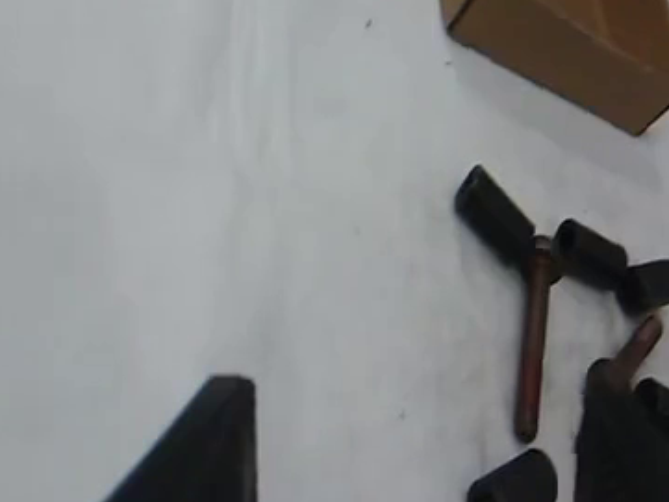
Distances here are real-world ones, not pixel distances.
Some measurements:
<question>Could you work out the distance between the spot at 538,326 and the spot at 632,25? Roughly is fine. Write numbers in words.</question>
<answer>Twenty-three centimetres.</answer>
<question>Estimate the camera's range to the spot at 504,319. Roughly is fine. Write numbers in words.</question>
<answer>Thirty centimetres.</answer>
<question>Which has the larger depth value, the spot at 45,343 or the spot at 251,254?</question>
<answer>The spot at 251,254.</answer>
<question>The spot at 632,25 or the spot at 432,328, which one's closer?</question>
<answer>The spot at 432,328.</answer>
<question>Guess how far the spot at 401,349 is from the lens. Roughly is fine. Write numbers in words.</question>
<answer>Twenty-seven centimetres.</answer>
